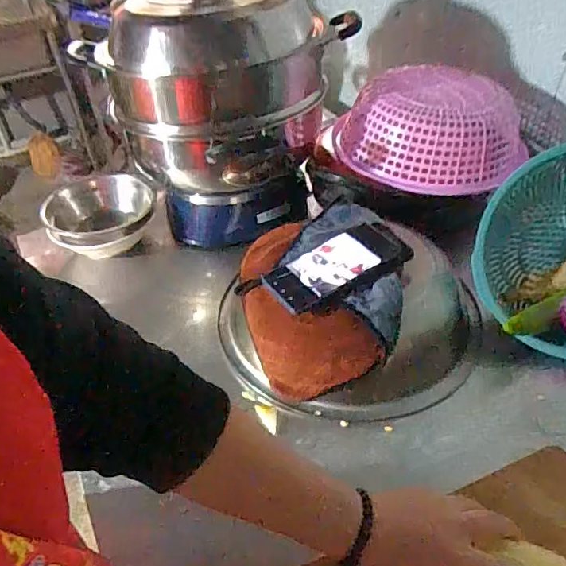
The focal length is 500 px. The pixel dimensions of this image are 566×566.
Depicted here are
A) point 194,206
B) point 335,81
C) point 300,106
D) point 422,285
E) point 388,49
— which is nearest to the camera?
point 422,285

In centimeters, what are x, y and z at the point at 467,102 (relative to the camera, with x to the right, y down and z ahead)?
(26.4, -25.9, 76.2)

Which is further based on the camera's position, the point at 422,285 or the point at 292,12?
the point at 292,12

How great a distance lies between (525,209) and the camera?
2.391 feet

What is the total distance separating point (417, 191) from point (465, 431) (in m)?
0.35

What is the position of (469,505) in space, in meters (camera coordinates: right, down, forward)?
(0.160, 0.193, 0.435)

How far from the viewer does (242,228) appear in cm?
88.8

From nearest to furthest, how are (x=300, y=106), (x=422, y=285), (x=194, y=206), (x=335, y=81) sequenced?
(x=422, y=285) < (x=300, y=106) < (x=194, y=206) < (x=335, y=81)

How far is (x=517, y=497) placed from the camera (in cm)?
50.2

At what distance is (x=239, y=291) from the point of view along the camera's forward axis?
667 millimetres

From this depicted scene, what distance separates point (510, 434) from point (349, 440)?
0.612ft

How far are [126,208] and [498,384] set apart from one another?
700 mm

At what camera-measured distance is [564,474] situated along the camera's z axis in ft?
1.66

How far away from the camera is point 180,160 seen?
76.7cm

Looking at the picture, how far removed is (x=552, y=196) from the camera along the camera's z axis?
0.71 metres

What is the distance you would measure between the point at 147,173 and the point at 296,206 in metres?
0.27

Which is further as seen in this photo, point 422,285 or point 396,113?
point 396,113

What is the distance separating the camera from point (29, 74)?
240.7 centimetres

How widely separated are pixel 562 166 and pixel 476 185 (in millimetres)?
122

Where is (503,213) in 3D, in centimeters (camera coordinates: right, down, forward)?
(31.0, -9.7, 73.9)

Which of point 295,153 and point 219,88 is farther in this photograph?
point 295,153

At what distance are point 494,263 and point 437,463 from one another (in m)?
0.34

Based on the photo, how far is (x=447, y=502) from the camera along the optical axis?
439 millimetres
